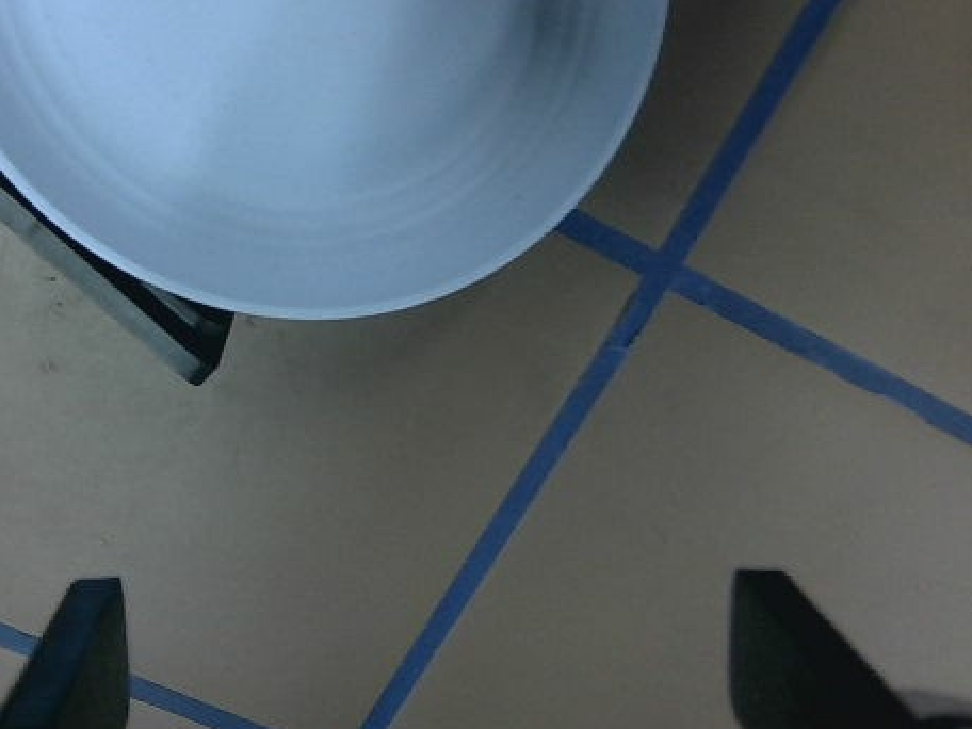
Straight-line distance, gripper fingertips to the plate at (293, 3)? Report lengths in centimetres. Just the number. 18.0
